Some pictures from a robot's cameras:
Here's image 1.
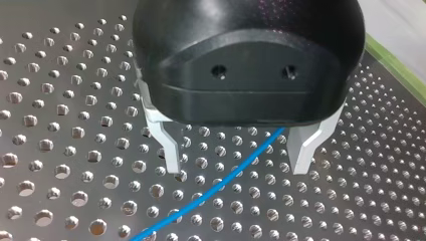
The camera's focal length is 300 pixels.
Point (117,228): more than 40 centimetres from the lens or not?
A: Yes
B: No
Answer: B
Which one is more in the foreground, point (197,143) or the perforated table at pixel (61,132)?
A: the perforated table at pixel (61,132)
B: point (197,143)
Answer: A
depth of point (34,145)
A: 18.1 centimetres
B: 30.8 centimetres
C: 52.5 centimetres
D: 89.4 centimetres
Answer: A
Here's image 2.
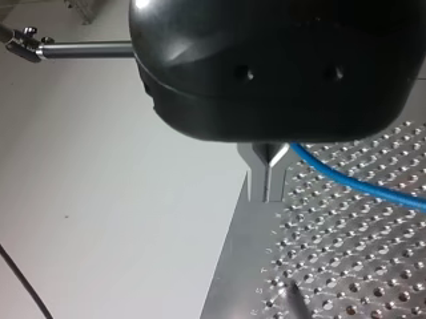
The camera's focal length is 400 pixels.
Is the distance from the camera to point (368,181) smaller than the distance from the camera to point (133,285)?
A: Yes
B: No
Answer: A
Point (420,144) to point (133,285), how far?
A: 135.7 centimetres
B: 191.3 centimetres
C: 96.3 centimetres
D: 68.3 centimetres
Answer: C
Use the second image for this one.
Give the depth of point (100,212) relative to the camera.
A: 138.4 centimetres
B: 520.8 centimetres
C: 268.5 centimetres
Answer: A
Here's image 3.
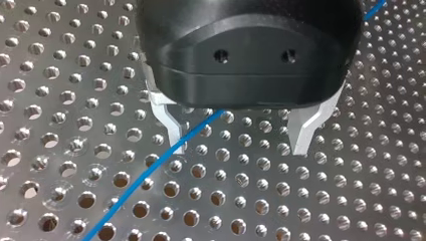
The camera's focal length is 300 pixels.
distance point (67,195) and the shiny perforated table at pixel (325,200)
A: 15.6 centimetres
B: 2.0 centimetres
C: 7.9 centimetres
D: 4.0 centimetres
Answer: A
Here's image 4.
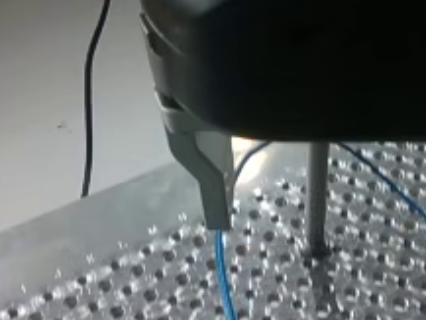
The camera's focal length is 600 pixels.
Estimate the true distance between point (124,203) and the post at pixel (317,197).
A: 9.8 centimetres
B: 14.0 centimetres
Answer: B
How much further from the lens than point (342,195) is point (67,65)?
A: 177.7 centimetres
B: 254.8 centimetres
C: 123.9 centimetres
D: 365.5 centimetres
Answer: C
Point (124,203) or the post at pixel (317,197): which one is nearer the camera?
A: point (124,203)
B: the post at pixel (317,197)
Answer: B
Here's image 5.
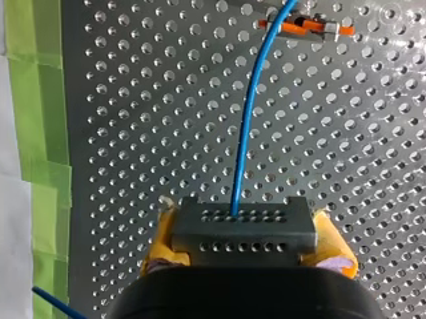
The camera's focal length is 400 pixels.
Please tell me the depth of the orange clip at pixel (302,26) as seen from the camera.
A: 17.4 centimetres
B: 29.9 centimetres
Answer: A
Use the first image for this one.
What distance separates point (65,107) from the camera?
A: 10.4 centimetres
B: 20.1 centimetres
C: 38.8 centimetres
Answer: B
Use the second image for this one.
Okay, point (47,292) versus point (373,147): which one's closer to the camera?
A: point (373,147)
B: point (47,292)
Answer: A
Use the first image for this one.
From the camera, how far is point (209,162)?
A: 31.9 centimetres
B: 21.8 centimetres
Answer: B
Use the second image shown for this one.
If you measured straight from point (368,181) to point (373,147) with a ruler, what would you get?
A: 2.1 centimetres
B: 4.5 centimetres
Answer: B
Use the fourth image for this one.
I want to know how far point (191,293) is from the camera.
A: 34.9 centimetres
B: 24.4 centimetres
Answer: A
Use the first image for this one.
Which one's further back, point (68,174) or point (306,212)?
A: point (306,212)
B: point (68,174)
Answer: A
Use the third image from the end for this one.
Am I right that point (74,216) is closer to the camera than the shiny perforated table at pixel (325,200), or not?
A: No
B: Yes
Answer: B
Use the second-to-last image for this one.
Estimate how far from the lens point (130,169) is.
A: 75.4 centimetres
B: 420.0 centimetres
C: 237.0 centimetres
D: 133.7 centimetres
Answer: D
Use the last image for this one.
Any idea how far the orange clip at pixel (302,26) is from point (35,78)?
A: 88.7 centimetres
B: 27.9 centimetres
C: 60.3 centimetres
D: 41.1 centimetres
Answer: B
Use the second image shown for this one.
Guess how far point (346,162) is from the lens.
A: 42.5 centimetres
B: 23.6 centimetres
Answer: A
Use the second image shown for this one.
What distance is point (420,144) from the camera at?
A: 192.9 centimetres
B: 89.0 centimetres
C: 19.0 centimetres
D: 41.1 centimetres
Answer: D
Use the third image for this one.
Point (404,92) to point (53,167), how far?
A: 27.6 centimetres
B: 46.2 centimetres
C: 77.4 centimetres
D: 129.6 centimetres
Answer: A
